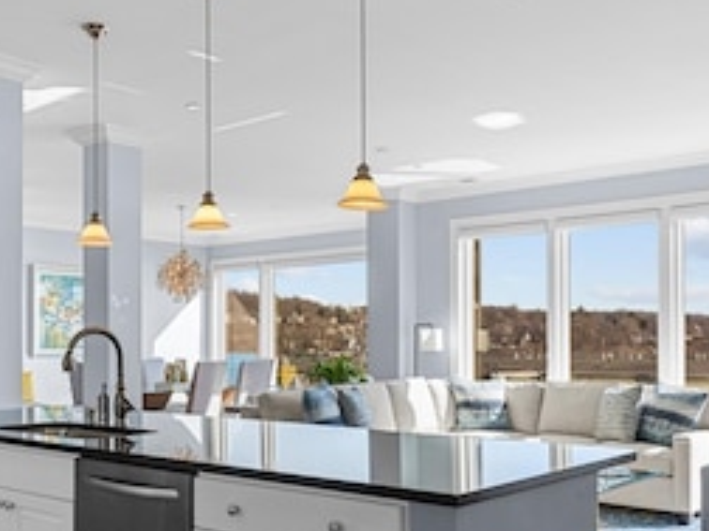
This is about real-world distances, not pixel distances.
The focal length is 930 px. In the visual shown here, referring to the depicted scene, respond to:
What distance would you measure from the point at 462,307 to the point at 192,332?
16.2 ft

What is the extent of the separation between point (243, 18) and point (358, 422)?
11.3ft

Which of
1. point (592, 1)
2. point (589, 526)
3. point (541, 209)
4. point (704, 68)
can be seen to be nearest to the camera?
point (589, 526)

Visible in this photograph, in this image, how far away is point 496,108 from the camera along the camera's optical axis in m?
6.09

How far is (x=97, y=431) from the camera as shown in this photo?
3.39m

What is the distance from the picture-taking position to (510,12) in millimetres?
4431

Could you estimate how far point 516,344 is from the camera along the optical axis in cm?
881

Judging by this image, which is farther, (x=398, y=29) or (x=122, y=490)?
(x=398, y=29)

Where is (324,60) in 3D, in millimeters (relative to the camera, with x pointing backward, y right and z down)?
(-5020, -173, -1057)

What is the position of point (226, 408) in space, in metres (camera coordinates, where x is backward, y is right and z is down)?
(-9.67, -1.36, 1.53)

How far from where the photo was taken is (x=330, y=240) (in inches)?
457

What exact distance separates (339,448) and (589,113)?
13.3 feet

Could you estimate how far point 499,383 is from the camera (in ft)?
27.1

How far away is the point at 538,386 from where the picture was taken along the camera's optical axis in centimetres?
791

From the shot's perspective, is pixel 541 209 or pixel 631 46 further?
pixel 541 209

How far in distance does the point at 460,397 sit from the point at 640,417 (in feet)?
5.05

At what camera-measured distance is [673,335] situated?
7.88 metres

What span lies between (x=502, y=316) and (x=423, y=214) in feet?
4.06

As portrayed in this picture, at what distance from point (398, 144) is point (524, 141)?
91 centimetres

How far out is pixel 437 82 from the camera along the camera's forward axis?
216 inches

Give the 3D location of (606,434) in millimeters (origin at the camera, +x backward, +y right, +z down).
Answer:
(-7242, 1888, 1303)

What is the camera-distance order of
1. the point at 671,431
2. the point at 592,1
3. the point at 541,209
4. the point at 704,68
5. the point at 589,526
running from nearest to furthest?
the point at 589,526, the point at 592,1, the point at 704,68, the point at 671,431, the point at 541,209

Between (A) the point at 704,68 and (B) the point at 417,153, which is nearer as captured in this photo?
(A) the point at 704,68
